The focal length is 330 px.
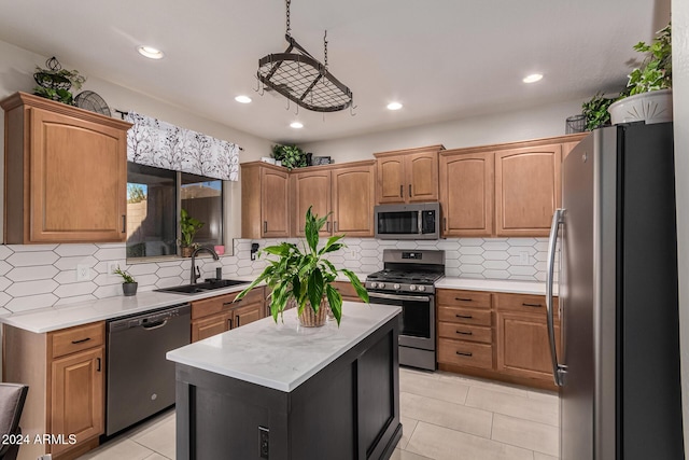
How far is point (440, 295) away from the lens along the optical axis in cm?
341

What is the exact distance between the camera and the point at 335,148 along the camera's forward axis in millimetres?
4723

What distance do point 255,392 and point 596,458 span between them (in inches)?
44.0

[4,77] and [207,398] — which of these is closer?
[207,398]

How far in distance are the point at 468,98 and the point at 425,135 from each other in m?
0.85

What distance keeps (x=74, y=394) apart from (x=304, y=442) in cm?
180

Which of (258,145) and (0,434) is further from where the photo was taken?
(258,145)

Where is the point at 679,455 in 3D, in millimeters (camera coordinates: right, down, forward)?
(876, 588, 866)

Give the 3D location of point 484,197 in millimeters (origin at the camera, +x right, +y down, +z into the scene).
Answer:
(1485, -341, 3504)

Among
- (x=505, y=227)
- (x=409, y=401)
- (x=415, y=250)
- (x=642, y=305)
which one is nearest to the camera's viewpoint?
(x=642, y=305)

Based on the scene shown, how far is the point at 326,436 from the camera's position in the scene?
144 cm

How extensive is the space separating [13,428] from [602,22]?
12.3ft

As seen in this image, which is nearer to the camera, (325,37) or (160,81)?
(325,37)

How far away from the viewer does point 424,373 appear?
3.42 metres

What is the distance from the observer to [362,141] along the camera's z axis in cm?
454

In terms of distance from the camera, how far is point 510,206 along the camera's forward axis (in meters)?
3.37

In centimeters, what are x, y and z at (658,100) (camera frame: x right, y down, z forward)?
(99, -41, 105)

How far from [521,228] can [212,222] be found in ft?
11.3

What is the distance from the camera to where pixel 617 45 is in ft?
7.77

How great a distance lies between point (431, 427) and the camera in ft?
8.13

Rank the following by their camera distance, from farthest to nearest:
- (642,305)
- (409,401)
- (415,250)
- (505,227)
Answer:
(415,250)
(505,227)
(409,401)
(642,305)

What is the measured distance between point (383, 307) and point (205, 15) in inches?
85.0

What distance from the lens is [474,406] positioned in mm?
2771
